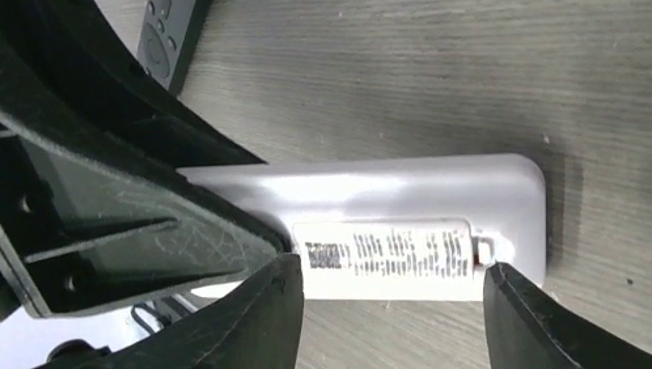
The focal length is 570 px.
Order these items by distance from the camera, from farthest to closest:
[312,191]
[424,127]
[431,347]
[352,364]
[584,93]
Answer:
[352,364], [431,347], [424,127], [312,191], [584,93]

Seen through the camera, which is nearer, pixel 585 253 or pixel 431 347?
pixel 585 253

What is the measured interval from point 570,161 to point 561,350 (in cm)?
9.4

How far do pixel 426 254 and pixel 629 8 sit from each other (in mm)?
87

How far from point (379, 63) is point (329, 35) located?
0.03 meters

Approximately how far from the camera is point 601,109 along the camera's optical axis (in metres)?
0.15

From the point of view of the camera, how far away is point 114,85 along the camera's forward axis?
0.675 ft

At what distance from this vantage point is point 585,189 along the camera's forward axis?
0.16 meters

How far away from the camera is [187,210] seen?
0.587 feet

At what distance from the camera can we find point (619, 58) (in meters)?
0.14

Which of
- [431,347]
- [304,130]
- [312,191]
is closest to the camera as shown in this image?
[312,191]

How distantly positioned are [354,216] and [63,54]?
0.12 meters

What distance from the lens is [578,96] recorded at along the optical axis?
15.1 centimetres

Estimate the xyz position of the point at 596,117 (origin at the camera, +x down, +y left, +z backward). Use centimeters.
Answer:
(-1.9, -7.5, -14.9)

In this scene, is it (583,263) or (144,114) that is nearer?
(583,263)

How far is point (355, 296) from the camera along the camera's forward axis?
0.598 feet

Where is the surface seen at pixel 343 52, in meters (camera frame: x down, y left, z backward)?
(-0.053, -0.008, -0.231)

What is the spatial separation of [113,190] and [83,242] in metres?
0.02

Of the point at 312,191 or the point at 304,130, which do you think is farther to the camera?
the point at 304,130

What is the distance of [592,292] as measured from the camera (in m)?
0.17

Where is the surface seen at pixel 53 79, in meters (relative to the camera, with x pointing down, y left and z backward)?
(-0.036, 0.092, -0.207)

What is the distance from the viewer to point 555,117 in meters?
0.16

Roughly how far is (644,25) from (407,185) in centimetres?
7.6
